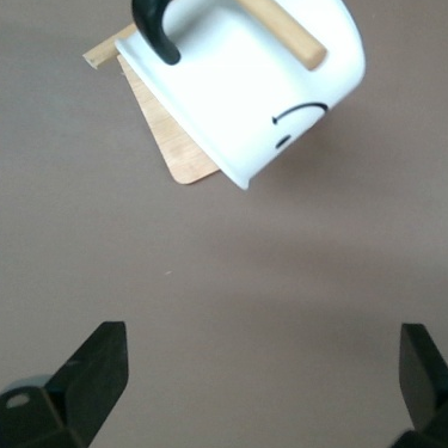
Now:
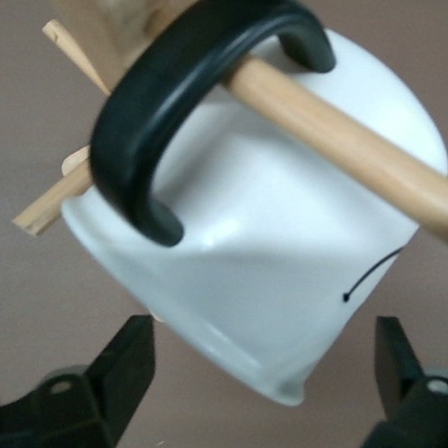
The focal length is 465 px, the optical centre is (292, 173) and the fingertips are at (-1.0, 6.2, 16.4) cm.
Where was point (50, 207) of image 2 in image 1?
[108, 49]
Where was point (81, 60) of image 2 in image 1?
out of view
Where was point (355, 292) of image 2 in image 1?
[281, 121]
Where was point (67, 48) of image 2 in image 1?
out of view
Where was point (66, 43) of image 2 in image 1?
out of view
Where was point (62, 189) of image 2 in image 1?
[117, 36]
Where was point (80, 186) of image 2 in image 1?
[128, 33]
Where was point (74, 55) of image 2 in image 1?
out of view
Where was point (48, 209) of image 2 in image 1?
[106, 51]
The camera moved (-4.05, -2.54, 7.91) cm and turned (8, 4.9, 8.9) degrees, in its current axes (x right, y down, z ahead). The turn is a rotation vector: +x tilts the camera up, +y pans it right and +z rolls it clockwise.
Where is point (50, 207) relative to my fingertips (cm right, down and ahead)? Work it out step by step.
In image 1: (108, 49)
Lens distortion: small
Corrected for the turn = (108, 49) rotated by (-8, -4.9, -8.9) degrees = (53, 146)
Shift in y = 146 - 207 = -61 px
Pixels from centre = 146 - 173 = -27 px
Depth = (focal length · move down - pixels from centre · move ahead) / shift = (465 · (-2.54) - (-27) · 7.91) / (-61) = (-1181.1 - (-213.57)) / (-61) = -967.53 / (-61) = 15.9 cm
Right of the camera = (x - centre x) · depth / focal length = (50 - 292) · 15.9 / 465 = -8.3 cm
Down from the camera = (y - centre y) · depth / focal length = (207 - 173) · 15.9 / 465 = 1.2 cm
From the fingertips = (right, down, depth) - fingertips = (-8.3, 1.2, 15.9) - (-1.0, 6.2, 16.4) = (-7.3, -5.0, -0.5) cm
Between the fingers? no
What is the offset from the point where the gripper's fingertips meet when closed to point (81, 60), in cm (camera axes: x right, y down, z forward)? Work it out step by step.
In image 1: out of view, so can't triangulate
Depth ≈ 19.0 cm
Right of the camera = (x - centre x) · depth / focal length = (81 - 292) · 19.0 / 465 = -8.6 cm
Down from the camera = (y - centre y) · depth / focal length = (60 - 173) · 19.0 / 465 = -4.6 cm
From the fingertips = (right, down, depth) - fingertips = (-8.6, -4.6, 19.0) - (-1.0, 6.2, 16.4) = (-7.6, -10.8, 2.6) cm
Between the fingers? no
